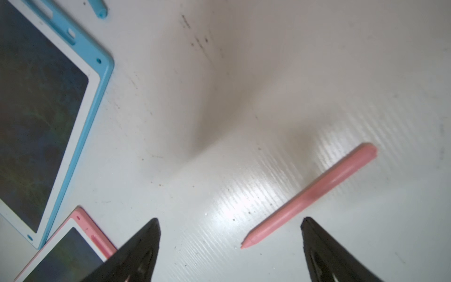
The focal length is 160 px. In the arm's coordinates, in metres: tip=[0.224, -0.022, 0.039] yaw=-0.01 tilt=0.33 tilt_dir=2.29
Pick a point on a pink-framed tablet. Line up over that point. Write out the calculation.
Pink-framed tablet: at (79, 248)
Going straight down, the gripper lands at: (236, 199)
Gap right in the picture: about -0.189 m
Gap up in the picture: about -0.090 m
Picture right, in the arm's axes = (cos(yaw), sin(yaw)) = (cos(-0.01), sin(-0.01)) = (1.000, -0.010)
Picture up, in the arm's axes = (-sin(yaw), cos(yaw)) = (0.010, 1.000)
Move = gap right * picture right + gap up * picture up = -0.189 * (1.000, -0.010) + (-0.090) * (0.010, 1.000) = (-0.190, -0.088) m
Target = tip + move = (0.224, -0.022) + (-0.190, -0.088) = (0.034, -0.110) m
Length of the move = sqrt((-0.190)^2 + (-0.088)^2) = 0.209 m
Already lined up (within 0.02 m)? 0.209 >= 0.02, so no
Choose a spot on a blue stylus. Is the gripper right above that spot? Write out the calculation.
Blue stylus: at (101, 13)
Going straight down, the gripper lands at: (236, 199)
Gap right in the picture: about -0.099 m
Gap up in the picture: about 0.127 m
Picture right, in the arm's axes = (cos(yaw), sin(yaw)) = (cos(-0.01), sin(-0.01)) = (1.000, -0.010)
Picture up, in the arm's axes = (-sin(yaw), cos(yaw)) = (0.010, 1.000)
Move = gap right * picture right + gap up * picture up = -0.099 * (1.000, -0.010) + 0.127 * (0.010, 1.000) = (-0.098, 0.128) m
Target = tip + move = (0.224, -0.022) + (-0.098, 0.128) = (0.126, 0.106) m
Length of the move = sqrt((-0.098)^2 + 0.128^2) = 0.161 m
Lined up (within 0.02 m)? 0.161 >= 0.02, so no
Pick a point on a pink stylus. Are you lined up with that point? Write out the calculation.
Pink stylus: at (364, 154)
Going straight down, the gripper lands at: (236, 199)
Gap right in the picture: about 0.078 m
Gap up in the picture: about 0.042 m
Picture right, in the arm's axes = (cos(yaw), sin(yaw)) = (cos(-0.01), sin(-0.01)) = (1.000, -0.010)
Picture up, in the arm's axes = (-sin(yaw), cos(yaw)) = (0.010, 1.000)
Move = gap right * picture right + gap up * picture up = 0.078 * (1.000, -0.010) + 0.042 * (0.010, 1.000) = (0.078, 0.041) m
Target = tip + move = (0.224, -0.022) + (0.078, 0.041) = (0.302, 0.019) m
Length of the move = sqrt(0.078^2 + 0.041^2) = 0.088 m
Lined up (within 0.02 m)? 0.088 >= 0.02, so no
